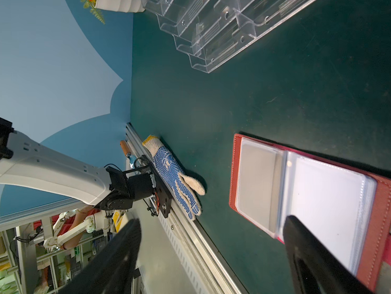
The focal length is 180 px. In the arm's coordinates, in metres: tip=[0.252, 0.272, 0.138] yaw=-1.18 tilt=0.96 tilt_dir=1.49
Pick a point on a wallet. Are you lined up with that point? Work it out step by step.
Wallet: pixel (377, 207)
Going straight down, the gripper lands at: (309, 182)
Error right in the image ≈ 0.047 m
Error up in the image ≈ -0.006 m
Image right, in the arm's axes = (cos(yaw), sin(yaw)) = (cos(-1.18), sin(-1.18)) = (0.381, -0.925)
Image up, in the arm's axes = (-sin(yaw), cos(yaw)) = (0.925, 0.381)
Move = error right · image right + error up · image up = 0.047 · (0.381, -0.925) + (-0.006) · (0.925, 0.381) = (0.012, -0.046) m
New position = tip + move = (0.252, 0.272) + (0.012, -0.046) = (0.264, 0.226) m
Distance to move = √(0.012² + (-0.046)²) = 0.048 m
Lined up (within 0.02 m)? 0.048 ≥ 0.02, so no
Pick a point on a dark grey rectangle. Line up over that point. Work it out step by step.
Dark grey rectangle: pixel (257, 182)
Going straight down, the gripper lands at: (309, 182)
Error right in the image ≈ -0.058 m
Error up in the image ≈ -0.017 m
Image right, in the arm's axes = (cos(yaw), sin(yaw)) = (cos(-1.18), sin(-1.18)) = (0.381, -0.925)
Image up, in the arm's axes = (-sin(yaw), cos(yaw)) = (0.925, 0.381)
Move = error right · image right + error up · image up = -0.058 · (0.381, -0.925) + (-0.017) · (0.925, 0.381) = (-0.038, 0.047) m
New position = tip + move = (0.252, 0.272) + (-0.038, 0.047) = (0.214, 0.319) m
Distance to move = √((-0.038)² + 0.047²) = 0.060 m
Lined up to begin with (within 0.02 m)? 0.060 ≥ 0.02, so no
